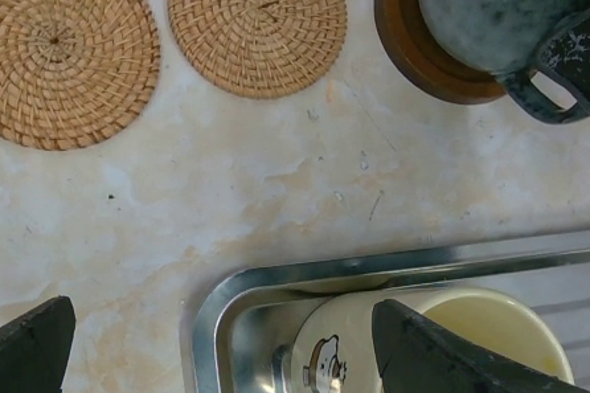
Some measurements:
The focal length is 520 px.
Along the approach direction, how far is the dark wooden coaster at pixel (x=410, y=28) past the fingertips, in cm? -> 19.6 cm from the fingertips.
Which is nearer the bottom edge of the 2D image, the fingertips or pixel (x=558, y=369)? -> Pixel (x=558, y=369) is closer to the bottom edge than the fingertips.
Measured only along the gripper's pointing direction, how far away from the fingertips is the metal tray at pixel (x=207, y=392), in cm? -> 2.7 cm in the pointing direction.
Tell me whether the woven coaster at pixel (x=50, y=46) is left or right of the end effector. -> My answer: left.
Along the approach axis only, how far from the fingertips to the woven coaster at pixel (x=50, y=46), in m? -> Around 0.162 m forward.
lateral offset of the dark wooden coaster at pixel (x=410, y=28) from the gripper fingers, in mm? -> Close to 103 mm right.
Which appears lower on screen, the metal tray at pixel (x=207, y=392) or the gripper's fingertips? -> In the 2D image, the metal tray at pixel (x=207, y=392) appears lower than the gripper's fingertips.
